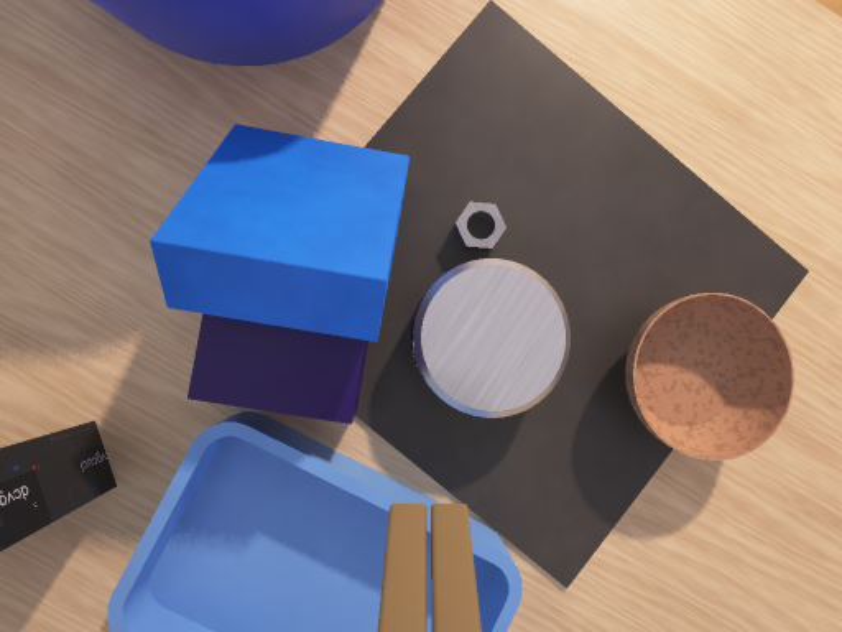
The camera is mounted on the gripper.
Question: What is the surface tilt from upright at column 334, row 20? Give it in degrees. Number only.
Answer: 12

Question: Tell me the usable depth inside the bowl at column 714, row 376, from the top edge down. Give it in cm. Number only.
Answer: 2.8

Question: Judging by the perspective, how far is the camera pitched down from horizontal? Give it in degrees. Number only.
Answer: 86

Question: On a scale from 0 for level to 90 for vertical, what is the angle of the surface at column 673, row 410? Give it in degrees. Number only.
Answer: 0

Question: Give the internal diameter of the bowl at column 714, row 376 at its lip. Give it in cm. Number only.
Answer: 8.8

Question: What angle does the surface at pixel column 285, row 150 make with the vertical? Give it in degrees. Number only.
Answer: 48

